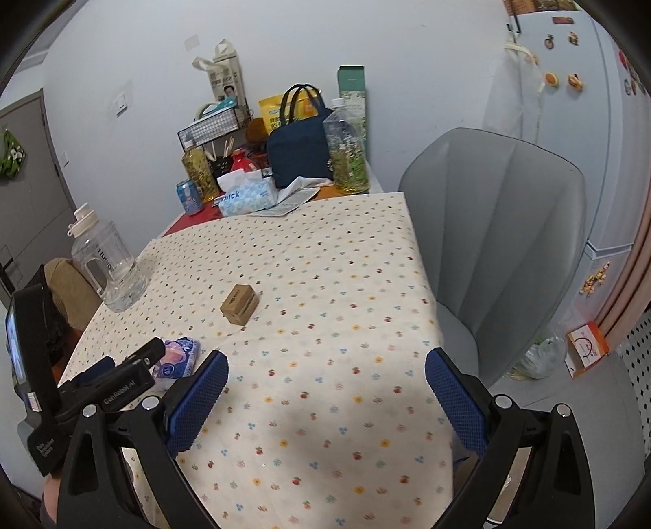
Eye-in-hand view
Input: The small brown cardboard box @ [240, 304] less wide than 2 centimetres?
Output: No
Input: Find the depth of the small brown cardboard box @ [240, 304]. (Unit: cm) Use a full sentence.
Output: Measured from the camera, the small brown cardboard box @ [240, 304] is 30.6 centimetres away.
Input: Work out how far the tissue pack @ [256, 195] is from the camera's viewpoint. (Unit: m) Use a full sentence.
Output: In this image, the depth of the tissue pack @ [256, 195] is roughly 0.559 metres.
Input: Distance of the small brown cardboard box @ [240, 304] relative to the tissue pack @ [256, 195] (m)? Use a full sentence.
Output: The small brown cardboard box @ [240, 304] lies at a distance from the tissue pack @ [256, 195] of about 0.348 metres.
